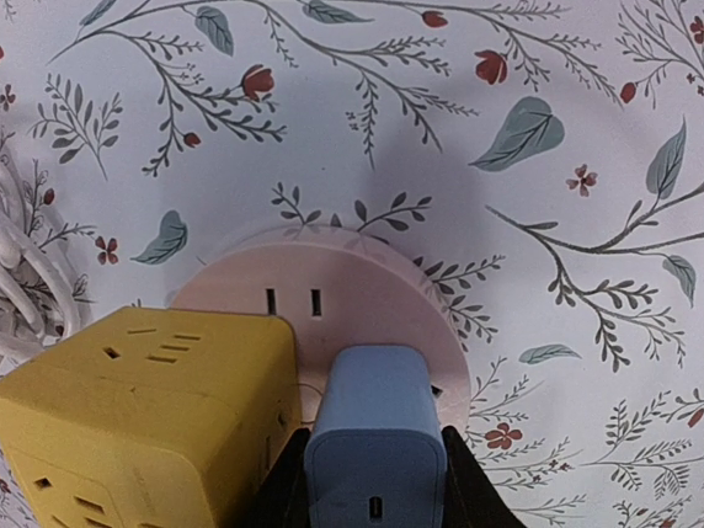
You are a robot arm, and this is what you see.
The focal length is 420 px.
Q1. If this photo were rotated 90 degrees counterclockwise, would the round pink socket at pixel (344, 288) be above or below the yellow cube adapter at pixel (140, 411)?
A1. Above

Q2. To touch the blue plug adapter at pixel (376, 442), would the camera have to travel farther than the round pink socket at pixel (344, 288) is from it?
A2. No

Q3. From the camera's view, which of right or left makes the statement 'the yellow cube adapter at pixel (140, 411) lies to the ___ of the blue plug adapter at pixel (376, 442)' true?
A3. Left

Q4. Moving straight at a fixed speed, which of the blue plug adapter at pixel (376, 442) or the round pink socket at pixel (344, 288) would take the camera more seconds to touch?
A4. The round pink socket

